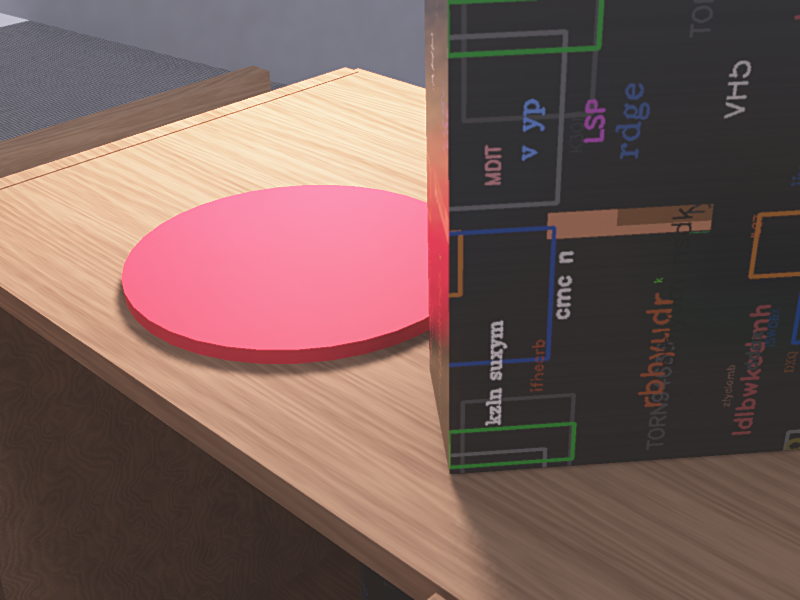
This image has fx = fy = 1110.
[request] For this photo, is the coaster seen at (285, 275) or the spot at (99, 49) closer to the camera?
[reply] The coaster seen at (285, 275).
[request] Pick the farther one: the spot at (160, 314) or the spot at (47, 507).
[reply] The spot at (47, 507).
[request] how far away is the spot at (759, 246) from the camera in this shot
Report lengths in cm. Roughly is fine.
[reply] About 21 cm.
[request] Camera-to-spot at (318, 425) range, in cm? Roughly is fine.
[reply] About 24 cm.
[request] Need depth of the spot at (758, 314) from the camera. Report lengths in cm. Roughly is fine.
[reply] About 21 cm.
